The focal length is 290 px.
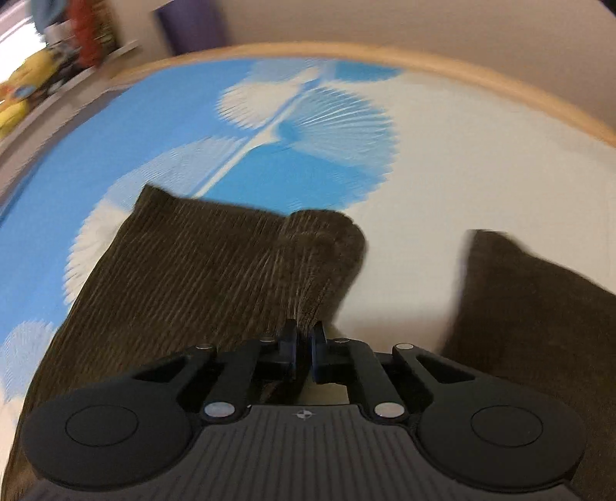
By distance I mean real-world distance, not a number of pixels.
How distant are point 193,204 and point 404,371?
194 millimetres

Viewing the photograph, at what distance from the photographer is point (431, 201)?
0.233 metres

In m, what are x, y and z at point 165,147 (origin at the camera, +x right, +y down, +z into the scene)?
(-0.210, -0.164, 0.370)

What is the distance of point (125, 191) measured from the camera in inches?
12.91

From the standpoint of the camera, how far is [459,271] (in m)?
0.196

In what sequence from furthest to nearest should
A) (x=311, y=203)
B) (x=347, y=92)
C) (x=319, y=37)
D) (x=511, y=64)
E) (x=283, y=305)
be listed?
(x=319, y=37) → (x=511, y=64) → (x=347, y=92) → (x=311, y=203) → (x=283, y=305)

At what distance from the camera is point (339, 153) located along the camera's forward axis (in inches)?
11.44

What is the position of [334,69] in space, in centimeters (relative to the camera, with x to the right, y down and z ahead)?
(4.5, -30.0, 38.6)

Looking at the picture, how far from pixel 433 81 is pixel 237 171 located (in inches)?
11.31

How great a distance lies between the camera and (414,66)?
1.030 feet

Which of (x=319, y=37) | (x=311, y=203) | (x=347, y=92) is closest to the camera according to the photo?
(x=311, y=203)

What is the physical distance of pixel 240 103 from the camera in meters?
0.398

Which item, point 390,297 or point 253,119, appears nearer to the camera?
point 390,297

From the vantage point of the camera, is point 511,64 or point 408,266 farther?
point 511,64

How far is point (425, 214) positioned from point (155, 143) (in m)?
0.401

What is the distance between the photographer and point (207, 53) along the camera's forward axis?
1.801ft

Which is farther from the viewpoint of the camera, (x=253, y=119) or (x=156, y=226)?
(x=253, y=119)

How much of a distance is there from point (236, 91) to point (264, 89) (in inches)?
2.23

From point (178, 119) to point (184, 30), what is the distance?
2.117 ft

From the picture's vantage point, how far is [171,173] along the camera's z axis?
1.070 ft

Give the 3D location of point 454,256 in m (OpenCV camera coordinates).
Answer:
(0.114, -0.002, 0.202)

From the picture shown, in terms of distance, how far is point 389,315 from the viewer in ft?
0.618

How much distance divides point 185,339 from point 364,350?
11.5 centimetres
